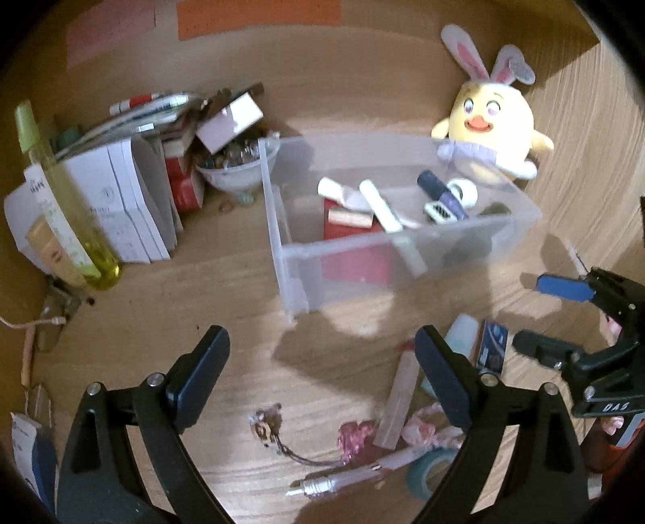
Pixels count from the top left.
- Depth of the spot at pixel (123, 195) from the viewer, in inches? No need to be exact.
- I'd say 6 in.
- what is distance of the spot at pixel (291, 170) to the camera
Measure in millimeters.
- Approximately 257 mm.
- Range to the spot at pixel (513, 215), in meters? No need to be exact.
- Around 0.16 m.
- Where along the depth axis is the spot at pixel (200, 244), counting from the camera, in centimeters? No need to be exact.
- I'd say 24 cm.
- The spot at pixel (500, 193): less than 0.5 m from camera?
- yes
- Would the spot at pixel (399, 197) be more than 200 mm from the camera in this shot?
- yes
